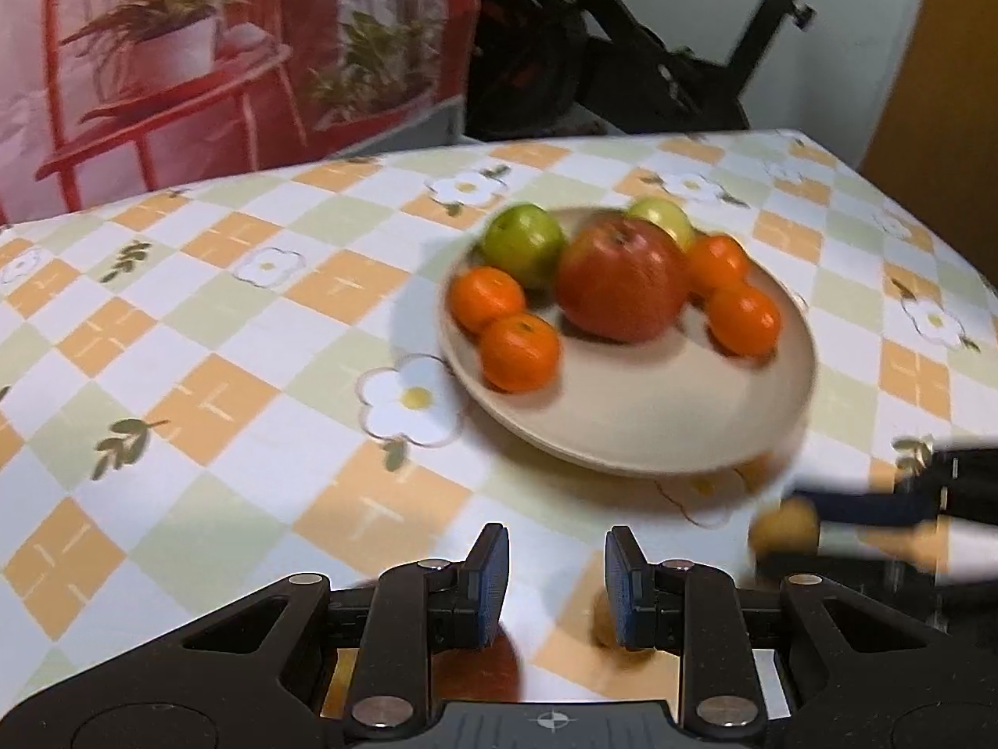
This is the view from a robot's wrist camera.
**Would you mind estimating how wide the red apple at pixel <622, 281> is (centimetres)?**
roughly 6.8 centimetres

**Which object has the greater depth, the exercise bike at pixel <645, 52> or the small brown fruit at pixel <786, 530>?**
the exercise bike

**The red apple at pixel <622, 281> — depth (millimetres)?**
roughly 268 millimetres

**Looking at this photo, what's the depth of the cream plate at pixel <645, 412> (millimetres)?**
roughly 275 millimetres

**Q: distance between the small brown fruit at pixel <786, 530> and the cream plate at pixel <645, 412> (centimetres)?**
roughly 10.3 centimetres

